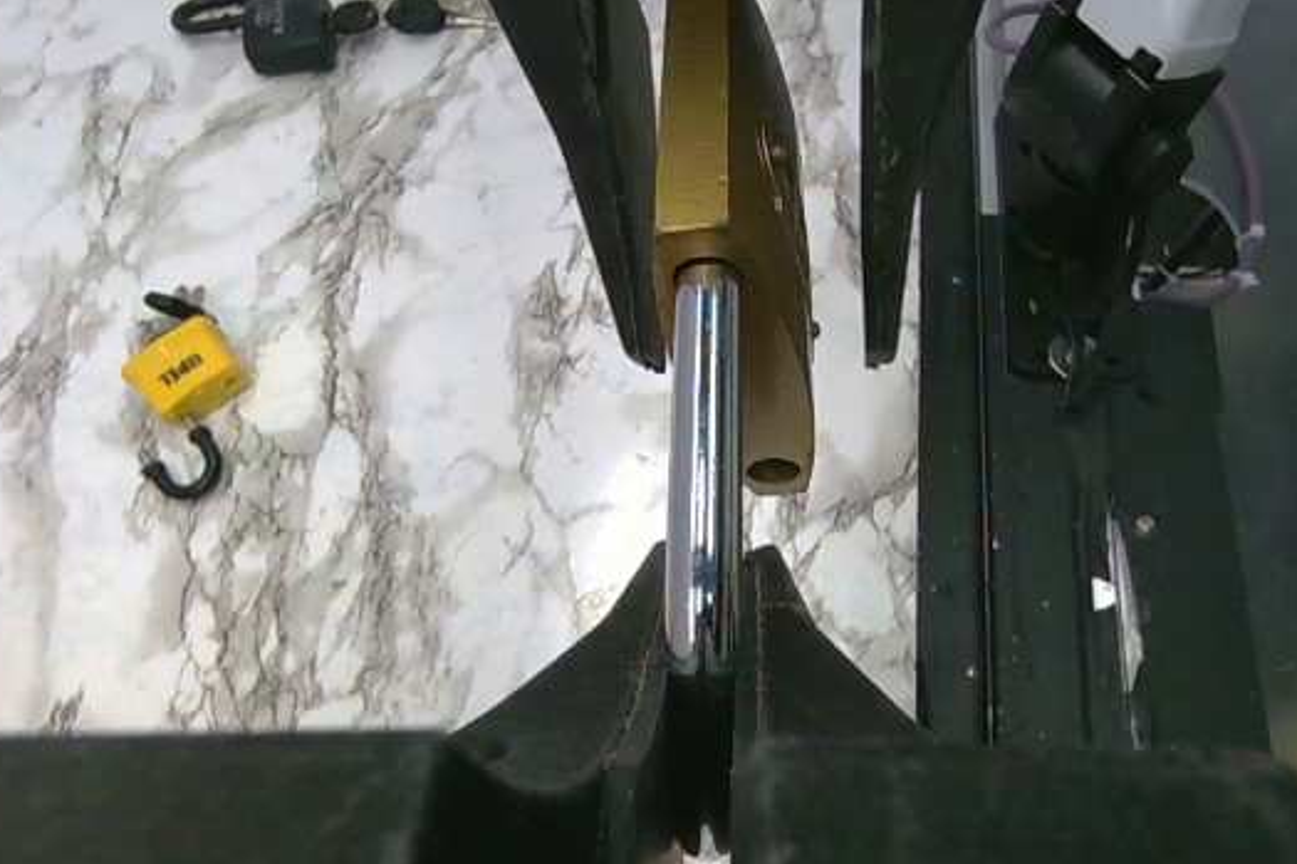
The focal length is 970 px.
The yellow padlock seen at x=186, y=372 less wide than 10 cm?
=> Yep.
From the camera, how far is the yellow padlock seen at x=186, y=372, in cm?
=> About 47.7 cm.
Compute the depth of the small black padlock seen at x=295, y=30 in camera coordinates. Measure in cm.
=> About 59.0 cm.
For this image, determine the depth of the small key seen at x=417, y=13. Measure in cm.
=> About 61.5 cm.
